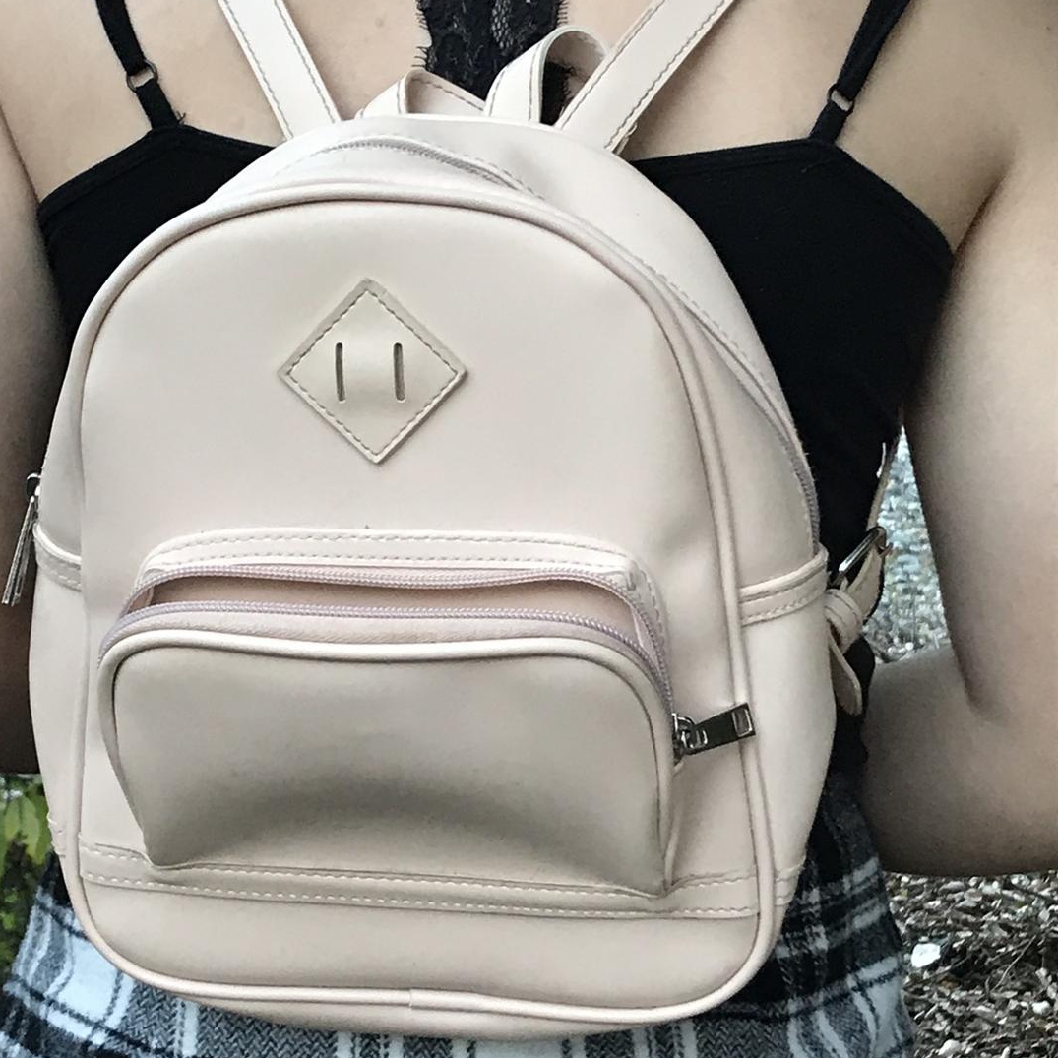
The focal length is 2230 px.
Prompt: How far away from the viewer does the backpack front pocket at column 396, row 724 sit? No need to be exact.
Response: 66 cm

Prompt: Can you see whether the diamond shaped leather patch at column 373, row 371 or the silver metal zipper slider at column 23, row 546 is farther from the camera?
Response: the silver metal zipper slider

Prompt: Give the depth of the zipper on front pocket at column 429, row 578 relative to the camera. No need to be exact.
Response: 66 cm

